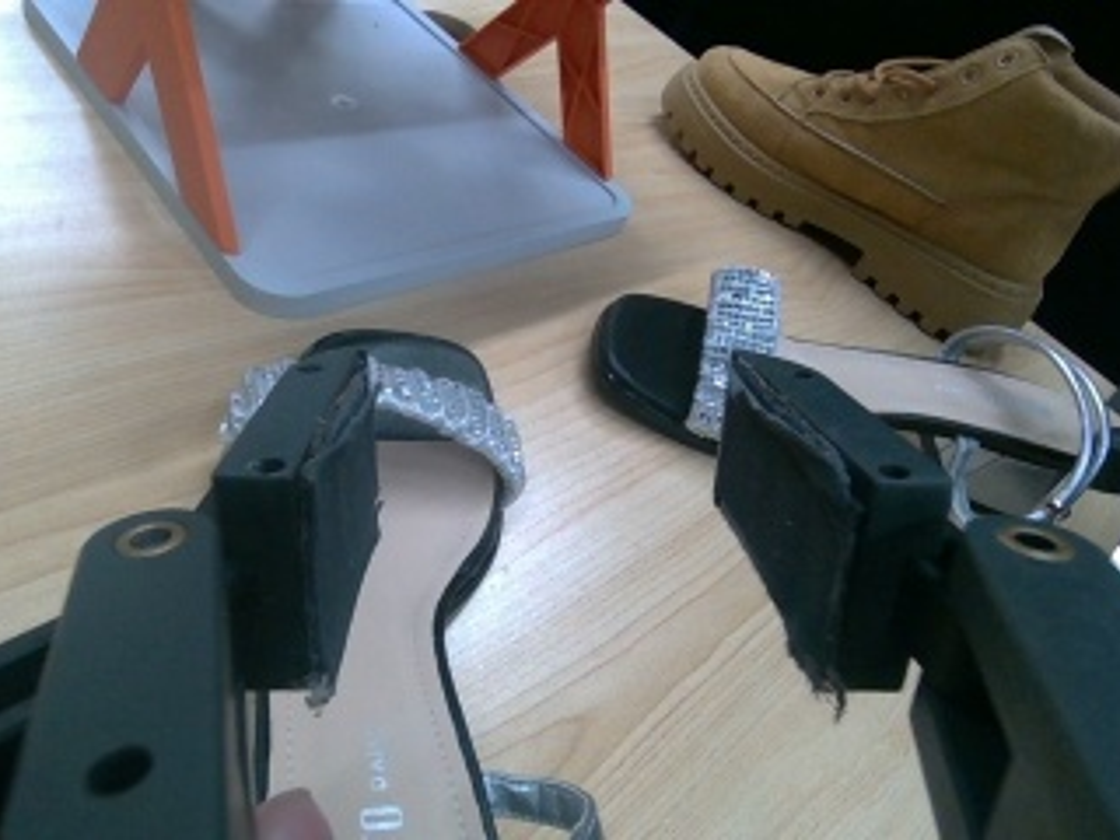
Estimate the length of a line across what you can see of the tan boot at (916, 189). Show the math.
True size ≈ 16.1 cm
Opposite edges: (908, 59), (926, 331)
Size in the image = √((926 − 908)² + (331 − 59)²) = 273 px
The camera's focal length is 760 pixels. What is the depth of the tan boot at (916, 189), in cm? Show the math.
Depth = focal length × true size / size in the image = 760 × 16.1 / 273 = 44.8 cm
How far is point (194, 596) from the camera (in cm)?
6.6
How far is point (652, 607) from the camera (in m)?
0.27
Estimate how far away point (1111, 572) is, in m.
0.07
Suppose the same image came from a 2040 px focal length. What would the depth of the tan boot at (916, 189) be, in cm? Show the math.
Depth = focal length × true size / size in the image = 2040 × 16.1 / 273 = 120.3 cm
